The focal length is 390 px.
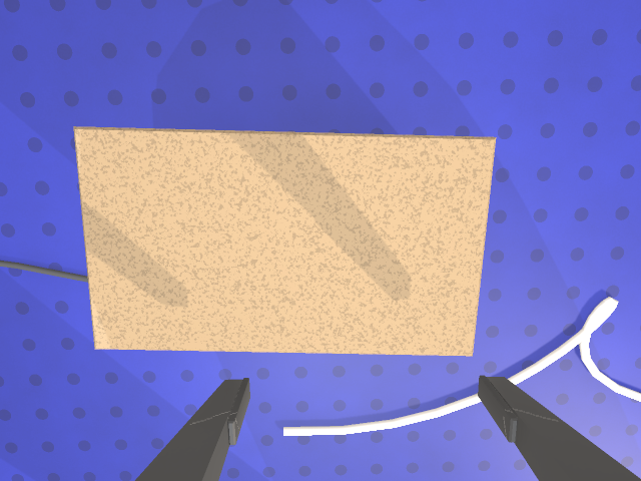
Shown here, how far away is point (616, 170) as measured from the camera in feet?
0.671

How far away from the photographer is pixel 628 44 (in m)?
0.193

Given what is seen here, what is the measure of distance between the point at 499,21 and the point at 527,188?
0.085 meters

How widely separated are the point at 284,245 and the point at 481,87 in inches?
5.81

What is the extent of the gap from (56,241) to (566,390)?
302 millimetres

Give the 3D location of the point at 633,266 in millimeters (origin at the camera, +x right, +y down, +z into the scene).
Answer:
(174, 14, 215)

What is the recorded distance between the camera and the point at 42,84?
19.4cm

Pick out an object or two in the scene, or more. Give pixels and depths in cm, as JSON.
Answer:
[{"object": "box", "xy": [283, 239], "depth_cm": 11.1}]

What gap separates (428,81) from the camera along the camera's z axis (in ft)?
0.641

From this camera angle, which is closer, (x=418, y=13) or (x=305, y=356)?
(x=418, y=13)

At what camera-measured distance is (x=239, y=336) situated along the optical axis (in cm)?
11.6

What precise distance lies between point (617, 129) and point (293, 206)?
0.628ft

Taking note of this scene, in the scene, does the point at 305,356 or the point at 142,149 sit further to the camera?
the point at 305,356

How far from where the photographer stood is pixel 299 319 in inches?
4.55

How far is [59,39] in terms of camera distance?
7.50 inches

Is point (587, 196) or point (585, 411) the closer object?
point (587, 196)

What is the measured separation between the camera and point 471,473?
0.786 feet

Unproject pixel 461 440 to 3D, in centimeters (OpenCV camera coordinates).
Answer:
(8.5, 12.1, 23.5)
